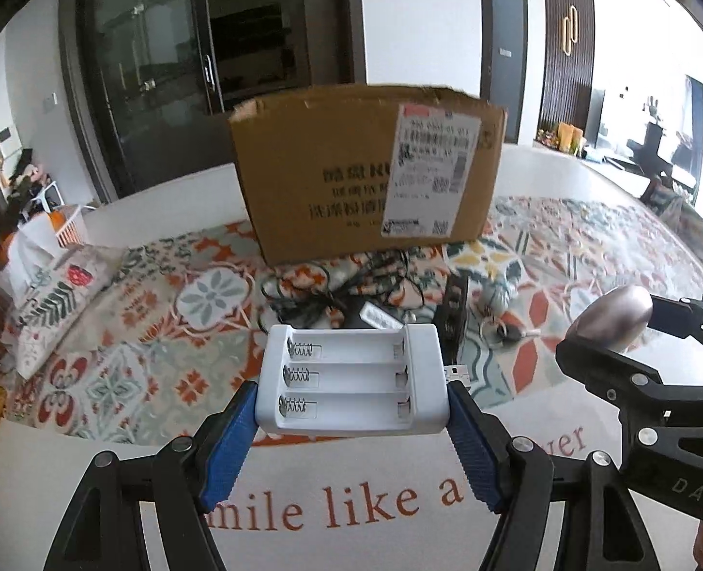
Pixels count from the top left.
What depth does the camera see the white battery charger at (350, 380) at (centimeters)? Depth: 12.0cm.
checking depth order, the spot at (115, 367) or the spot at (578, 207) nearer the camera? The closer one is the spot at (115, 367).
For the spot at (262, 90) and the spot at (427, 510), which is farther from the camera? It would be the spot at (262, 90).
